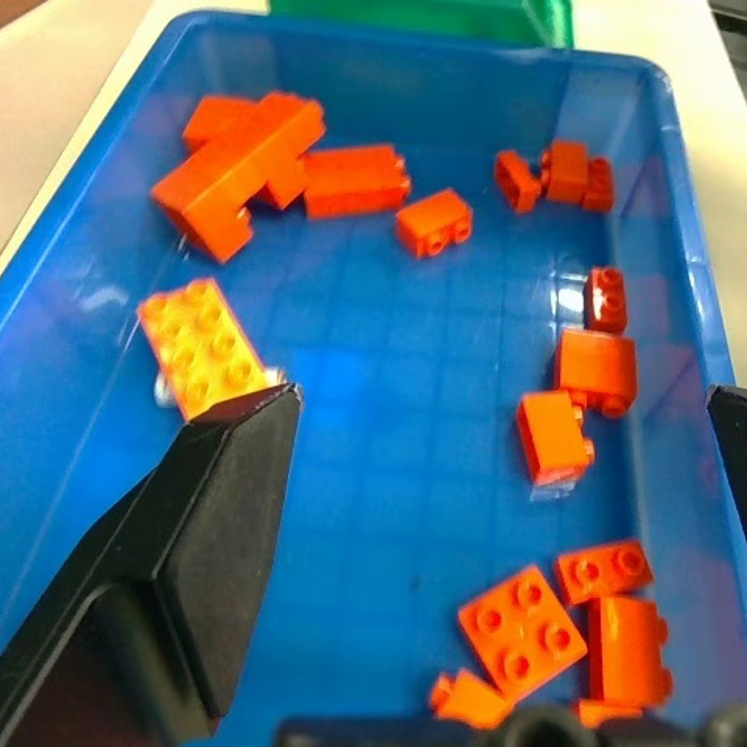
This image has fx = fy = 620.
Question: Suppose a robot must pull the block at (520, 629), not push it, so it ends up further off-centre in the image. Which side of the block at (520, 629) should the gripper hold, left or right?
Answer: right

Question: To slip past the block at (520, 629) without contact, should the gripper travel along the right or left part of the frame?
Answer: left

